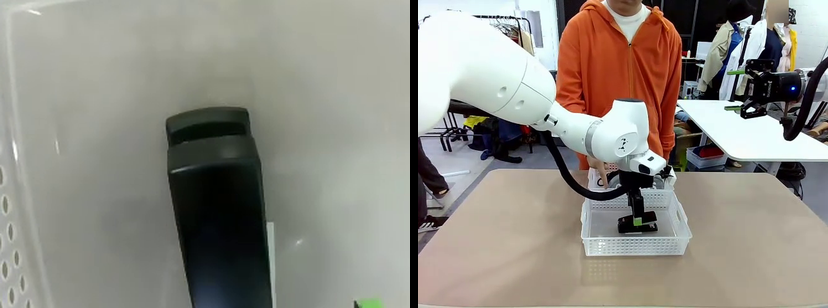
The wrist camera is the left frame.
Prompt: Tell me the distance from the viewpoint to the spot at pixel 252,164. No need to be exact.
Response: 5 inches

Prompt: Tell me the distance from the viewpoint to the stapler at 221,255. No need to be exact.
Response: 5 inches

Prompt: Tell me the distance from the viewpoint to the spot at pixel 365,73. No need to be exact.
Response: 7 inches

